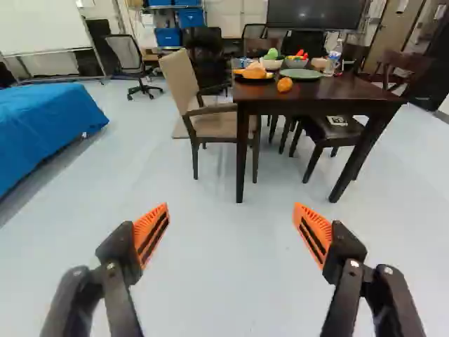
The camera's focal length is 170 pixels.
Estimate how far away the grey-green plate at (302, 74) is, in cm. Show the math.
Actual size ≈ 24.2 cm
Endpoints: (280, 74), (322, 74)
Apparent size = 322 − 280 = 42 px
Distance = focal length × actual size ÷ apparent size = 170 × 24.2 ÷ 42 = 98.0 cm
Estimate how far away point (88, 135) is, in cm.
184.0
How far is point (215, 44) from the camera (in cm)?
301.7
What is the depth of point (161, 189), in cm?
126.8
